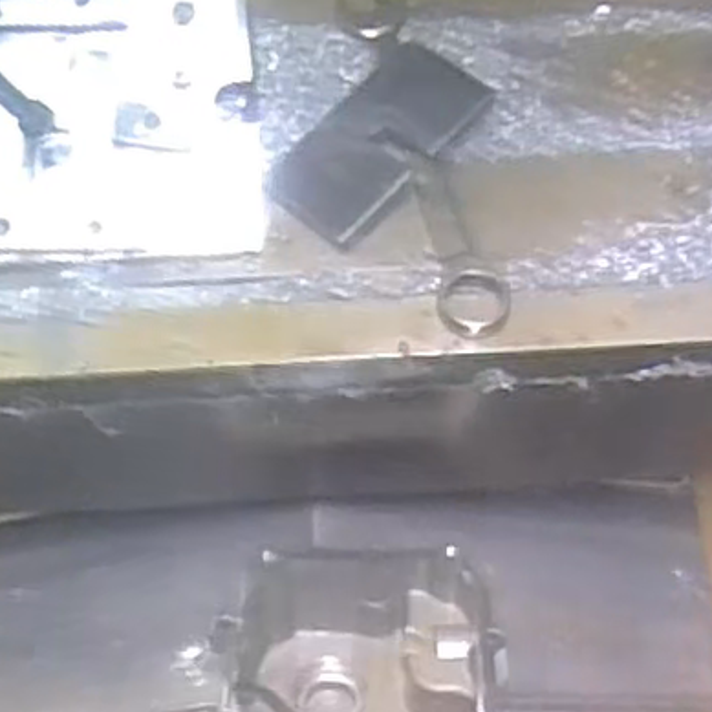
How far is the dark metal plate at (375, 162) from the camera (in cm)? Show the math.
Opposite edges: (454, 64), (300, 221)
True size parallel to the image plane ≈ 15.1 cm
Size in pixels = sqrt((454 - 300)^2 + (221 - 64)^2) = 220 px
Focal length ≈ 1220 px
Distance = focal length * true size / size in pixels = 1220 * 15.1 / 220 = 83.7 cm
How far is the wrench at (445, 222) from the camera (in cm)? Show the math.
Opposite edges: (403, 138), (469, 340)
True size parallel to the image plane ≈ 14.2 cm
Size in pixels = sqrt((469 - 403)^2 + (340 - 138)^2) = 213 px
Distance = focal length * true size / size in pixels = 1220 * 14.2 / 213 = 81.3 cm
